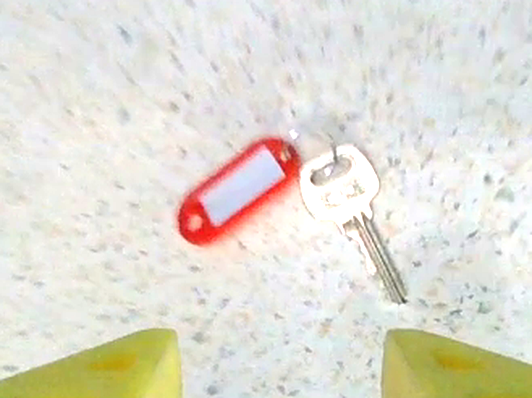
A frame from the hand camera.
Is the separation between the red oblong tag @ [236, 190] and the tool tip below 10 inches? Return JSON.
{"value": true}

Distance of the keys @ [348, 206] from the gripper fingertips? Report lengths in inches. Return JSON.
{"value_in": 4.7}

